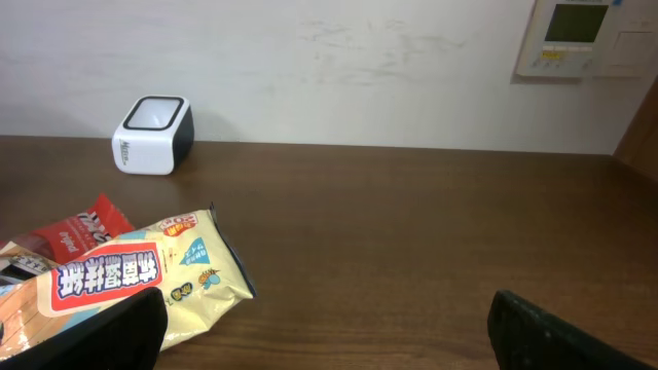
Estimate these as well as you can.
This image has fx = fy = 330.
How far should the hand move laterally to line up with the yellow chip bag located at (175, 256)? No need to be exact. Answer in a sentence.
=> Relative to the jaws, the side-to-side position of the yellow chip bag located at (175, 256) is 0.13m left.
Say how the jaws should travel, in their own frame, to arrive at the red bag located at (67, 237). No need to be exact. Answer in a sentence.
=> The fingertips will meet the red bag located at (67, 237) after a gripper-frame move of 0.25m left, 0.11m down and 0.19m forward.
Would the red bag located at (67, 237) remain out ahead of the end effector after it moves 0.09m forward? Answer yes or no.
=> Yes
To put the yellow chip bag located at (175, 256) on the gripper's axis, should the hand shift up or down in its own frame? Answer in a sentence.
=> For pointing at the yellow chip bag located at (175, 256), the required vertical shift in the gripper frame is down.
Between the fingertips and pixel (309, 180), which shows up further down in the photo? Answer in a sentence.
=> In the photo, the fingertips appear further down.
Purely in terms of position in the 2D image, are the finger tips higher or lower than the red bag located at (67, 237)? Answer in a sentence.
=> The finger tips are lower in the 2D image.
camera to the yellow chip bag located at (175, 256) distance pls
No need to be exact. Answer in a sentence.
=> Looking through the camera, the yellow chip bag located at (175, 256) is about 0.29m away.
